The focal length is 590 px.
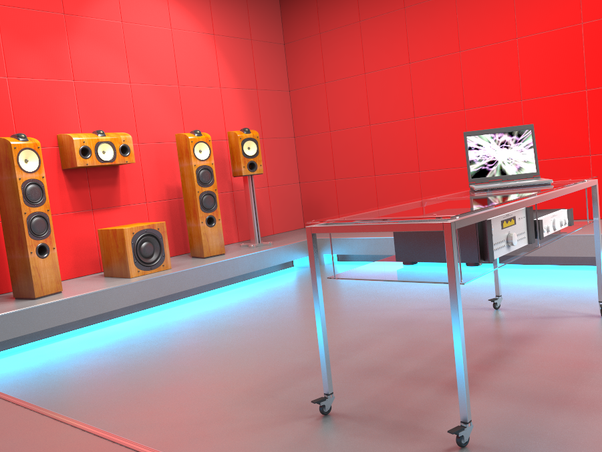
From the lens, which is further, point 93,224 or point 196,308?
point 93,224

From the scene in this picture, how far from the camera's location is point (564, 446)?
1689mm

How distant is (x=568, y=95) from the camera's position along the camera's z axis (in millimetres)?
4610

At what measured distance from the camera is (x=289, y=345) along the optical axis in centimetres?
301

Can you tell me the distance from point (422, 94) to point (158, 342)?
3384 millimetres

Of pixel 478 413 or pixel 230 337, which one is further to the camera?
pixel 230 337

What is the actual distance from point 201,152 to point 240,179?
3.42ft

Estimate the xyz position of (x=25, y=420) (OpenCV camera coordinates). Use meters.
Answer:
(-0.78, 0.55, 1.69)

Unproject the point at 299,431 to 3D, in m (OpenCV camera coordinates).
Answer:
(0.00, 0.69, 1.99)

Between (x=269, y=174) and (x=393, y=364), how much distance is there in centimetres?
388

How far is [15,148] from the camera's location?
368 centimetres

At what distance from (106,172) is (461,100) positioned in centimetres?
307

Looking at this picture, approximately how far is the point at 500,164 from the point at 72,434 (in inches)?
89.1

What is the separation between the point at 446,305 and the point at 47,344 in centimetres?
241

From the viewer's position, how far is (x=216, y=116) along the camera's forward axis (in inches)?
223

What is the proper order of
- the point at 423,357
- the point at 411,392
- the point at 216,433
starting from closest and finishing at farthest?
the point at 216,433, the point at 411,392, the point at 423,357

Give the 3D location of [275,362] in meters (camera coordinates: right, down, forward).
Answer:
(-0.12, 0.64, 2.76)

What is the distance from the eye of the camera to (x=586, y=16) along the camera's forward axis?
14.6 ft

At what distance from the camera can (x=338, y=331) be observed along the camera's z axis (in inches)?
125

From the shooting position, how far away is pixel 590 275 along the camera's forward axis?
3824mm

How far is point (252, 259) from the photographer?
192 inches

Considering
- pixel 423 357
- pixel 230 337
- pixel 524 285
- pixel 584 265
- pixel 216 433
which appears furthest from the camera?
pixel 584 265

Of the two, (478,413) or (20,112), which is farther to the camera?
(20,112)
